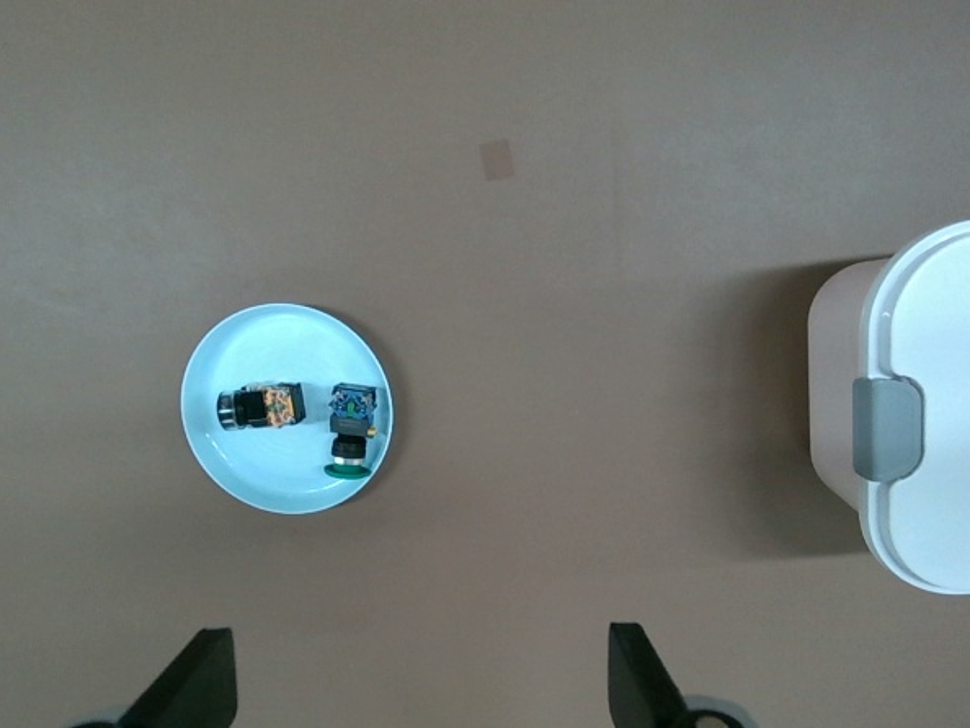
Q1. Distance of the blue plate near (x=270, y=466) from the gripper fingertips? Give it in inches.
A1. 17.1

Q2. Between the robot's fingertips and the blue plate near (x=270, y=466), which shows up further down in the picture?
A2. the robot's fingertips

